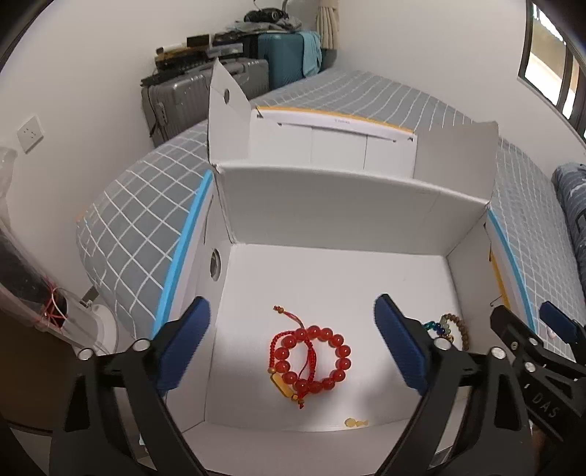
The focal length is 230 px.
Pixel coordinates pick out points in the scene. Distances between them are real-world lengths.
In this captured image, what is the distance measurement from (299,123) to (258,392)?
1.389 ft

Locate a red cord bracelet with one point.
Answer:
(293, 344)

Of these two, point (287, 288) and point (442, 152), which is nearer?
point (287, 288)

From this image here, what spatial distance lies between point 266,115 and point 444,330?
0.453 m

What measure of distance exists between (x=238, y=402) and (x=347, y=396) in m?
0.110

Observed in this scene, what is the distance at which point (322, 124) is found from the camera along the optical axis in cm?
38.5

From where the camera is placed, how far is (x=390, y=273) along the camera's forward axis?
27.6cm

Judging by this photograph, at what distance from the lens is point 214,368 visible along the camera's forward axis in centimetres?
19.6

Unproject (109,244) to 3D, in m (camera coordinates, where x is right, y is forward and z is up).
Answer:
(-0.290, 0.273, -0.007)

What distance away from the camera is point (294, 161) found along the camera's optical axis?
405mm

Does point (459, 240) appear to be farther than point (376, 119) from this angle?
No

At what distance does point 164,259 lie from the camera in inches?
10.43

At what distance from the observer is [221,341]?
0.705 ft

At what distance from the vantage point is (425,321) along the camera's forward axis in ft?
0.773

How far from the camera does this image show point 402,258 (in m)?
0.290

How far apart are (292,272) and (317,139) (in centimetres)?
26.6

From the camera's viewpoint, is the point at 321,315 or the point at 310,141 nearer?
the point at 321,315

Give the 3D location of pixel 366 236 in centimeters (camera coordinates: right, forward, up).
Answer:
(9.2, 26.8, 0.5)
